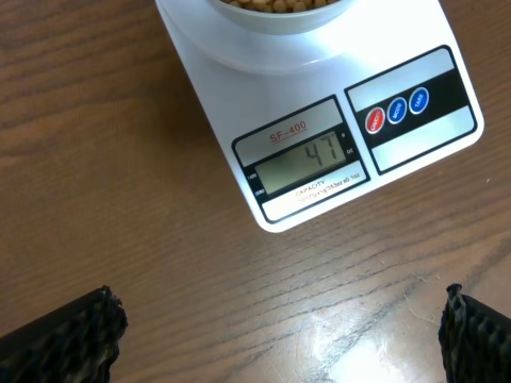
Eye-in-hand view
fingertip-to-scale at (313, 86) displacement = Right: 1.7 cm / up: 3.9 cm / forward: 13.6 cm.
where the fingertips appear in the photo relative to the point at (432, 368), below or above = Above.
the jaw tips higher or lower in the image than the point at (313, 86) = Lower.
